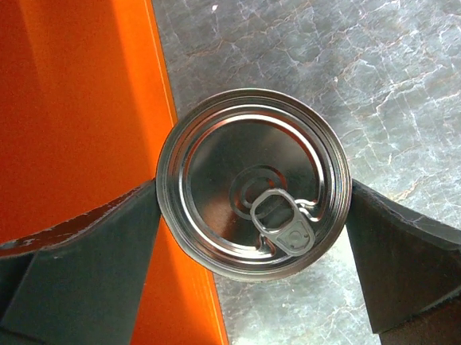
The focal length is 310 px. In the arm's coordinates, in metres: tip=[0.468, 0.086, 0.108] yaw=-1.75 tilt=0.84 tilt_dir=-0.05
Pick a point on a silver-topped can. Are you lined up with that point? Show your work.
Silver-topped can: pixel (238, 161)
Where the gripper would land, going straight down: (250, 190)
Offset right in the picture ≈ -0.004 m
Offset up in the picture ≈ 0.015 m
Picture right, in the arm's axes = (cos(yaw), sin(yaw)) = (cos(-1.75), sin(-1.75)) = (-0.178, -0.984)
Picture up, in the arm's axes = (-sin(yaw), cos(yaw)) = (0.984, -0.178)
Move = offset right × picture right + offset up × picture up = -0.004 × (-0.178, -0.984) + 0.015 × (0.984, -0.178) = (0.015, 0.001) m
New position = tip + move = (0.468, 0.086) + (0.015, 0.001) = (0.483, 0.087) m
Length of the move = √(0.015² + 0.001²) = 0.015 m
Lined up (within 0.02 m)? 0.015 < 0.02, so yes
